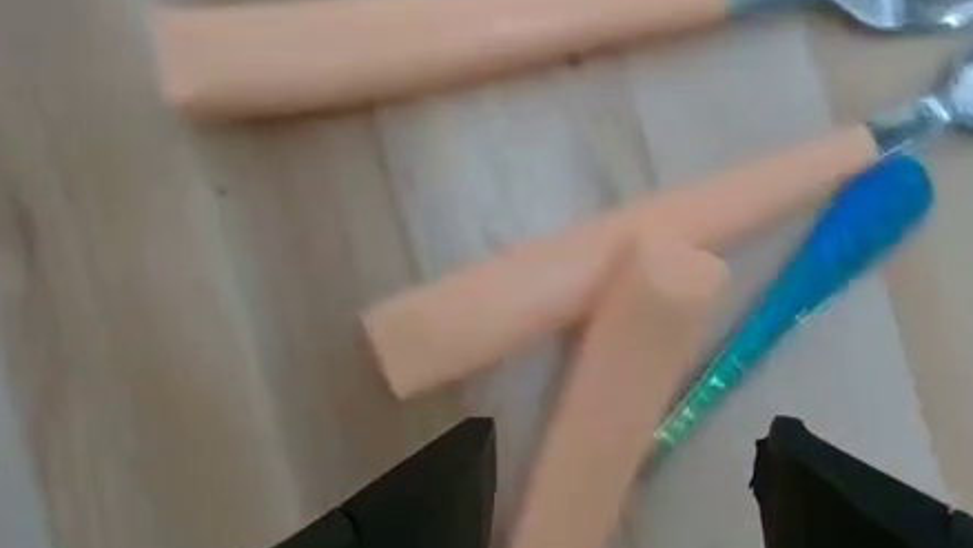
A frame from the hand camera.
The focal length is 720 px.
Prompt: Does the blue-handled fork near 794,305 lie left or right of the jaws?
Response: I'm going with right.

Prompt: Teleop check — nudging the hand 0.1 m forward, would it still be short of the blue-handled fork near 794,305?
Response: No.

